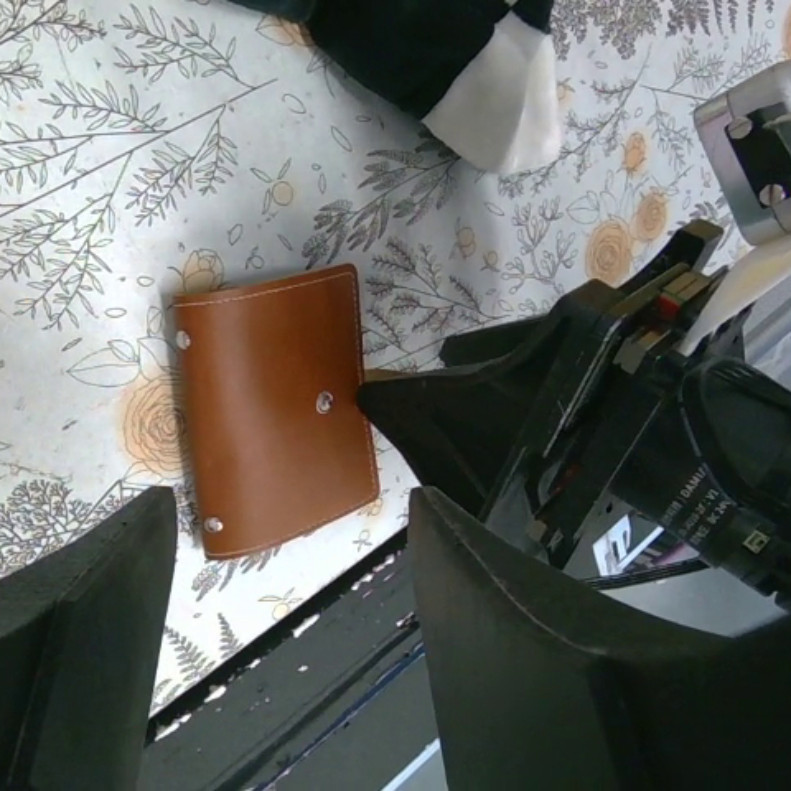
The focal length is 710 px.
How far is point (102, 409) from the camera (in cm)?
25.6
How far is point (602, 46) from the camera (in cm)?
35.2
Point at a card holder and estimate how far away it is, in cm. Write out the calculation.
Pixel: (279, 440)
Edges: (264, 283), (290, 538)
Apparent size = √((290 − 264)² + (538 − 283)²) = 256 px
True size ≈ 10.3 cm
Depth = focal length × true size / apparent size = 710 × 10.3 / 256 = 28.6 cm
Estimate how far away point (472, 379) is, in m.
0.241
